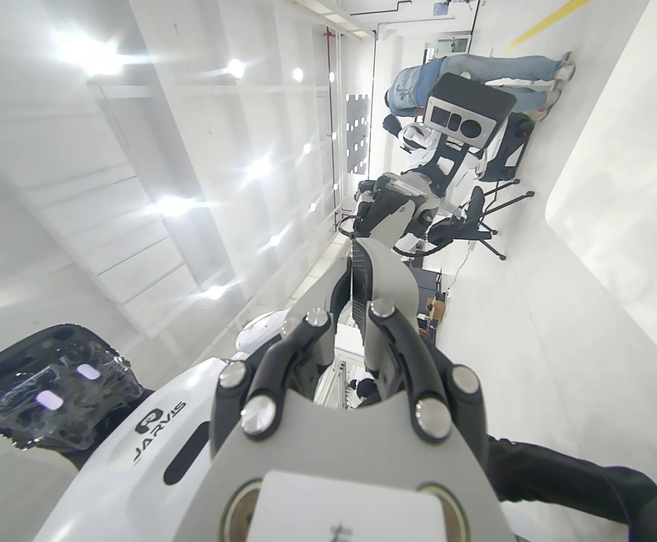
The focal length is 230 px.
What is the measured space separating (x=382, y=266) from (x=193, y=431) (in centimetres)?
40.4

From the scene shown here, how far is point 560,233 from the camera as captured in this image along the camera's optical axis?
0.398m

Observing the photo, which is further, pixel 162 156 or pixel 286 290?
pixel 286 290

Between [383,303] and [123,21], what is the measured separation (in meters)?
4.631

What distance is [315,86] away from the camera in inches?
224.52

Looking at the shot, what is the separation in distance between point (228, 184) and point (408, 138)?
3351mm

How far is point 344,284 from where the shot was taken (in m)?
0.109

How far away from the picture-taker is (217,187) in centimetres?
406.1

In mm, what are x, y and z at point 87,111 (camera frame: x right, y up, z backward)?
(-2952, 1614, -2581)

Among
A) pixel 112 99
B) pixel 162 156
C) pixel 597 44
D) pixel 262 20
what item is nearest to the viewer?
pixel 597 44

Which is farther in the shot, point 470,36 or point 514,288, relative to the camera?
point 470,36

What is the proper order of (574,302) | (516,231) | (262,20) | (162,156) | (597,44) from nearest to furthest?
(574,302), (597,44), (516,231), (162,156), (262,20)

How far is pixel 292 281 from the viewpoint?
6337 mm

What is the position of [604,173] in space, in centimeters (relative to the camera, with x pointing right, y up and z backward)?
(36.6, 11.5, -32.7)

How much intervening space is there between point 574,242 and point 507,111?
0.310 m

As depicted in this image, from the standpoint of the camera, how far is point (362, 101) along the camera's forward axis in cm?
650.0

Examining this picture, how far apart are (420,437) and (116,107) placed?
437.2cm

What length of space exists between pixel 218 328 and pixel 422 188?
548.1 centimetres

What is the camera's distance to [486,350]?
218.8cm

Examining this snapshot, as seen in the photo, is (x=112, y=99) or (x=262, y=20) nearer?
(x=112, y=99)

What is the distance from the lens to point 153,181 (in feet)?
10.774

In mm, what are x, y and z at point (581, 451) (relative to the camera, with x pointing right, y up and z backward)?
(1042, -885, -1014)

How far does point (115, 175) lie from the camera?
9.520ft
